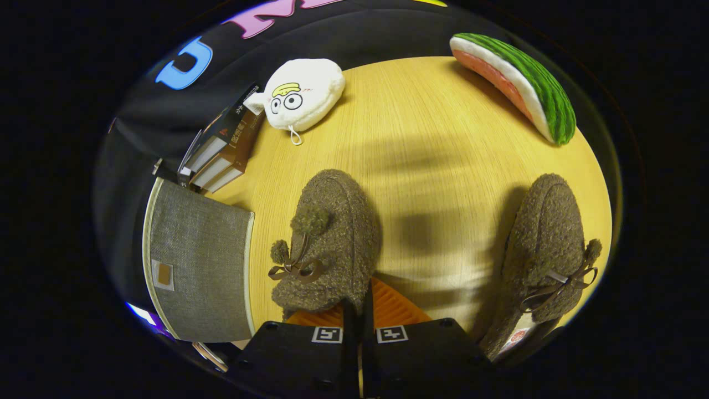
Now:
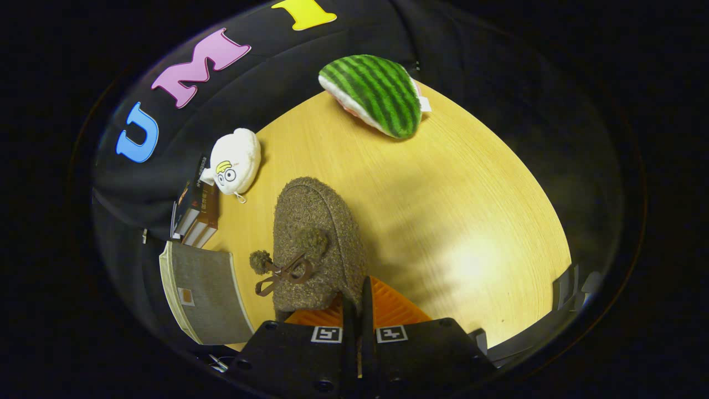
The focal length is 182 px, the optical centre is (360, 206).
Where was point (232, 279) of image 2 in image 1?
[243, 251]
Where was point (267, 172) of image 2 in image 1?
[346, 113]
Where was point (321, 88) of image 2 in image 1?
[425, 53]
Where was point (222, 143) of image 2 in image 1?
[294, 65]
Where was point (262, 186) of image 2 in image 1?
[334, 129]
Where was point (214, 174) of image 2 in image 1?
[268, 98]
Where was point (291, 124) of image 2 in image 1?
[391, 73]
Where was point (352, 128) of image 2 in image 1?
[488, 103]
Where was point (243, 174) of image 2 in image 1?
[314, 105]
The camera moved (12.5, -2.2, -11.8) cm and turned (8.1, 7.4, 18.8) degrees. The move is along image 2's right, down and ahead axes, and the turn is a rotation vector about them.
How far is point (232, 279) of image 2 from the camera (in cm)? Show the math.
In image 1: (243, 251)
Lens distortion: too large to triangulate
Estimated depth ~ 31.9 cm
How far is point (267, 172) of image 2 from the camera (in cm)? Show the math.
In image 1: (346, 113)
Lens distortion: too large to triangulate
Estimated depth ~ 40.6 cm
